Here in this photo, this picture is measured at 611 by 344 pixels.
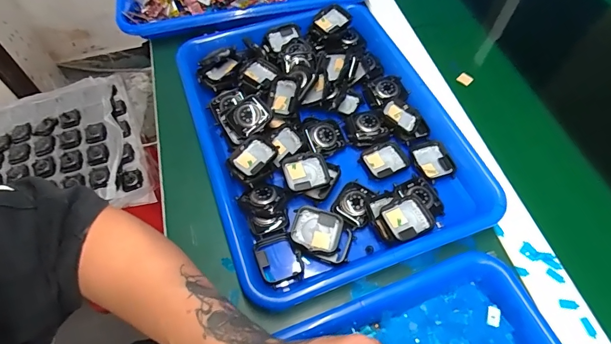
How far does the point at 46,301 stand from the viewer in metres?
0.281

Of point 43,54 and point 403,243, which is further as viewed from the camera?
point 43,54

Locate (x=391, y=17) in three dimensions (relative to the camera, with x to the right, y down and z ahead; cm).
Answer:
(17.6, -31.4, 77.3)

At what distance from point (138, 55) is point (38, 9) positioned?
320 millimetres

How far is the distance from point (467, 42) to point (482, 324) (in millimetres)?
767

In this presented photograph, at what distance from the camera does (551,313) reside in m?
0.319

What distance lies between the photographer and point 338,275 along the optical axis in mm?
312

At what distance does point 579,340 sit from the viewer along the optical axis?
0.308 m

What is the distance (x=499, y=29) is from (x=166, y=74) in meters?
0.753

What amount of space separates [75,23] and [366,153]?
1324 mm

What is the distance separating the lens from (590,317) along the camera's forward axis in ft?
1.036

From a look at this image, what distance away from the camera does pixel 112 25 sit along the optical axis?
1313 millimetres

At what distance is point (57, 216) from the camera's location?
0.296 meters

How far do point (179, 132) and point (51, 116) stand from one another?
0.504 meters

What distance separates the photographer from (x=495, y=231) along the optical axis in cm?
35.5

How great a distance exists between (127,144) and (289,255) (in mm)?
542

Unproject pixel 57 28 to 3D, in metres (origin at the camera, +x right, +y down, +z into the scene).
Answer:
(-0.834, -0.481, 1.273)

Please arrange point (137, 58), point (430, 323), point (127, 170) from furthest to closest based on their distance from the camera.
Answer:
1. point (137, 58)
2. point (127, 170)
3. point (430, 323)

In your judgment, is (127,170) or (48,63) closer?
(127,170)

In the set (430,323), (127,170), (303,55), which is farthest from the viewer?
(127,170)

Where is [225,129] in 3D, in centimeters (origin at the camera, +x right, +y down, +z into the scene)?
(-8.5, -4.5, 40.1)

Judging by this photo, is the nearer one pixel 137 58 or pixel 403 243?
pixel 403 243

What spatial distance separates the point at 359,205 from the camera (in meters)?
0.354
